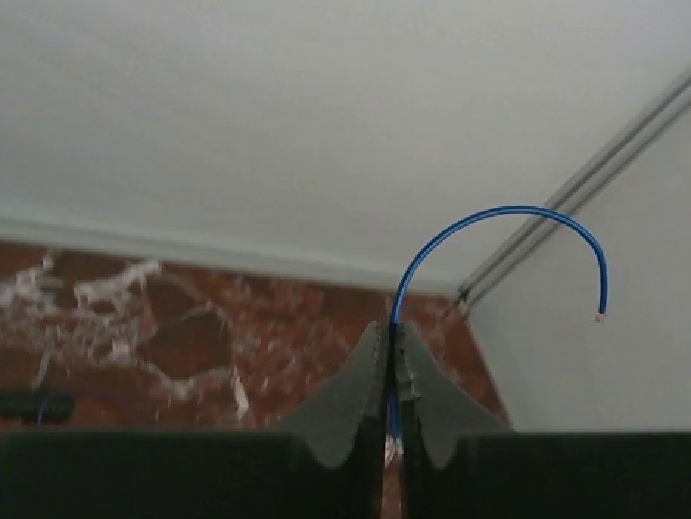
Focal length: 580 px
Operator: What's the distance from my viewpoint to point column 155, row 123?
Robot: Point column 155, row 123 sits about 51.7 centimeters away.
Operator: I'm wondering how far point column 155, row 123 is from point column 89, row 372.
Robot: Just about 22.0 centimeters.
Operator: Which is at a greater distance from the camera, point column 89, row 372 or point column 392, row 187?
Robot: Point column 392, row 187 is the more distant one.
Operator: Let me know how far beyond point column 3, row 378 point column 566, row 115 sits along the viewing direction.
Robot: Point column 566, row 115 is 17.8 centimeters farther back.
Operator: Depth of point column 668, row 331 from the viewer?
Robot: I'd estimate 64.3 centimeters.
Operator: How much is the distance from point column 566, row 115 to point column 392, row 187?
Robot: Roughly 21.7 centimeters.
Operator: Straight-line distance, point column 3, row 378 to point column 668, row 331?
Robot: 66.6 centimeters or so.
